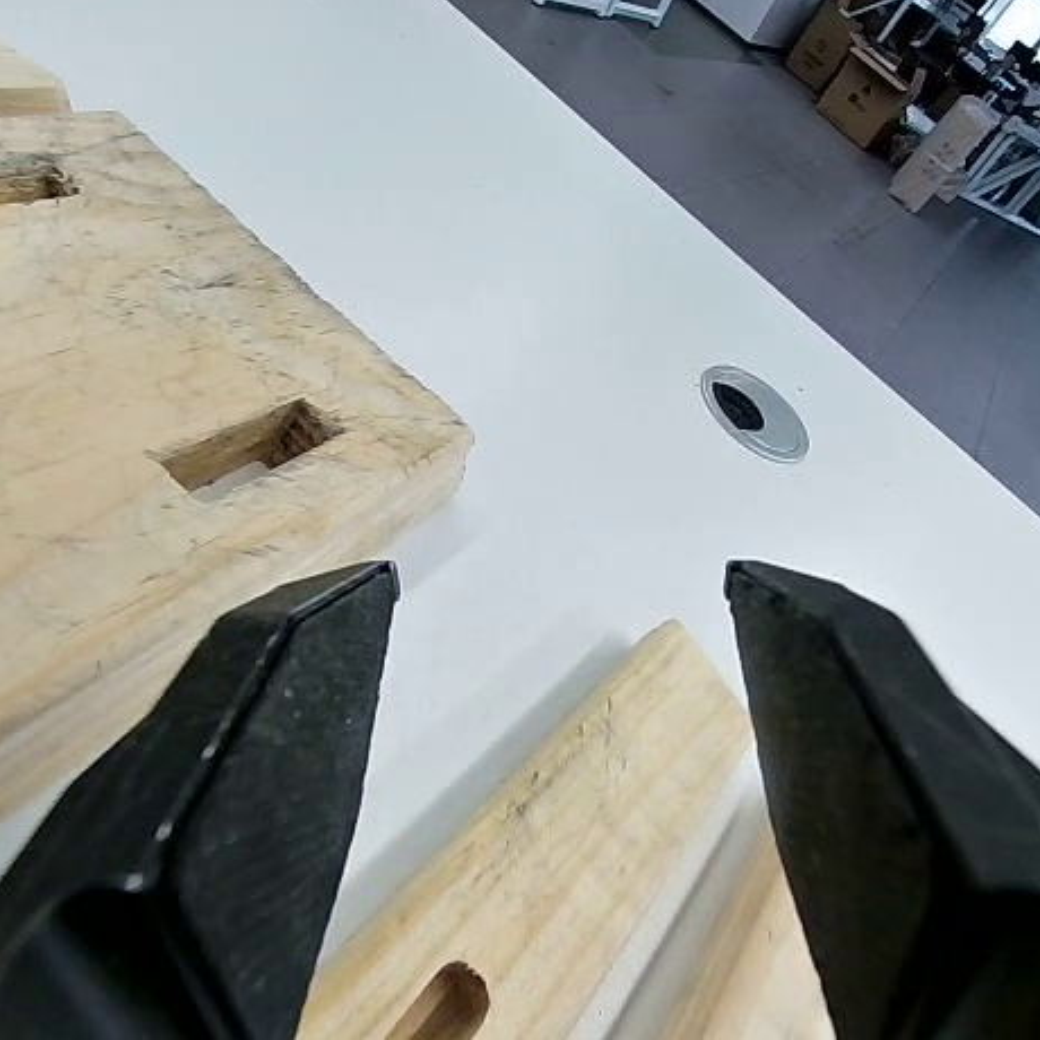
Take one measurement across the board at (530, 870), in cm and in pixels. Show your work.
Actual span ~ 3.5 cm
Endpoints: (478, 819), (615, 953)
Span in the image = sqrt((615 - 478)**2 + (953 - 819)**2) = 192 px
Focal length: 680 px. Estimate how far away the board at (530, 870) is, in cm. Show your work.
Depth = focal length * actual span / span in the image = 680 * 3.5 / 192 = 12.4 cm
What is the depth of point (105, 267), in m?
0.157
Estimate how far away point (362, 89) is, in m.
0.321
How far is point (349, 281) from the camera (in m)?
0.238
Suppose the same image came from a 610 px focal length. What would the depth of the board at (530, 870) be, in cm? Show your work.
Depth = focal length * actual span / span in the image = 610 * 3.5 / 192 = 11.1 cm
